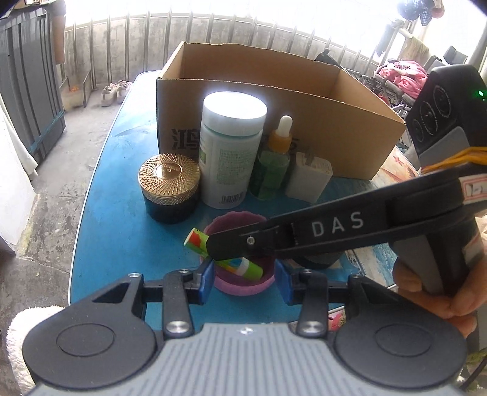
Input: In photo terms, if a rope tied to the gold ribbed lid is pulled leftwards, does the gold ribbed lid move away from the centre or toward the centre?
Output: away from the centre
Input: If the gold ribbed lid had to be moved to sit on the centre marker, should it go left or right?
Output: right
